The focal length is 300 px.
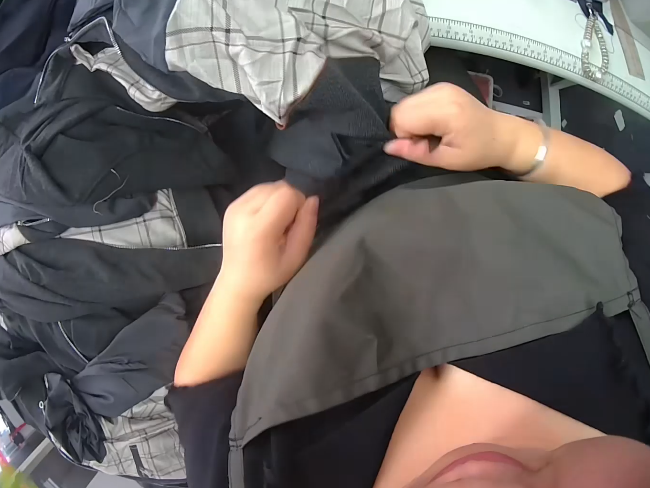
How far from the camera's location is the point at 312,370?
0.534 ft

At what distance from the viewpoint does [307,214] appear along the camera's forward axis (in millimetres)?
242

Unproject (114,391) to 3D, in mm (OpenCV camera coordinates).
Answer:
(-284, 198, 284)

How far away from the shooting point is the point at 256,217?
8.79 inches

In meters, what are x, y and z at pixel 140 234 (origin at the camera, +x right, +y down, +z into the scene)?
(-0.246, -0.014, 0.337)

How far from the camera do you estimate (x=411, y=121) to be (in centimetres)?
20.5

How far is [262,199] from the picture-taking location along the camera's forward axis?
0.23 metres

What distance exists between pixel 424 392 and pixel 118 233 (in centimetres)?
38.6

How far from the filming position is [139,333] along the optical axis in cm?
32.2

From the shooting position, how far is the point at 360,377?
0.16 meters

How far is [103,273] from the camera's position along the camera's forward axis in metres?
0.29

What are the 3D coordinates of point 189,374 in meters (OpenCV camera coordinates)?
(-0.154, 0.148, 0.285)

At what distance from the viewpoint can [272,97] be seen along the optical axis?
0.19 meters
